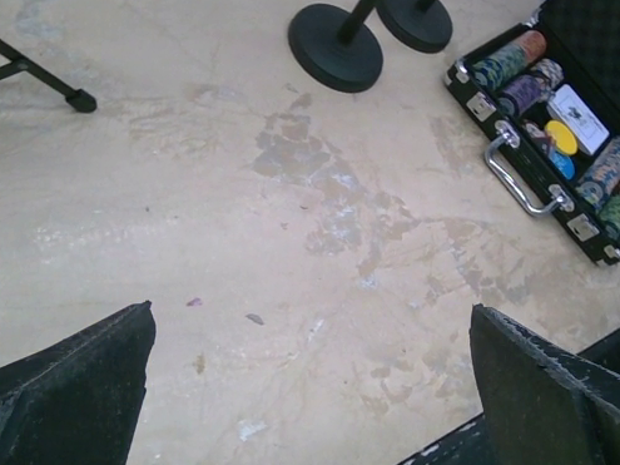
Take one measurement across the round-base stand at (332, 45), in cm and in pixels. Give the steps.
Actual size ≈ 10.7 cm
Opposite edges: (295, 16), (376, 81)
Size in pixels = √((376 - 295)² + (81 - 16)²) = 104 px
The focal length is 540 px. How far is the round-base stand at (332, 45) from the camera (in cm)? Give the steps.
Distance = focal length · actual size / size in pixels = 540 · 10.7 / 104 = 55.6 cm
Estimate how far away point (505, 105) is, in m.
0.632
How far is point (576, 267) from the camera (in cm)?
62.2
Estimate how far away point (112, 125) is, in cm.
42.1
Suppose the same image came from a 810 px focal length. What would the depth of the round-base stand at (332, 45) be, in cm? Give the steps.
Distance = focal length · actual size / size in pixels = 810 · 10.7 / 104 = 83.3 cm
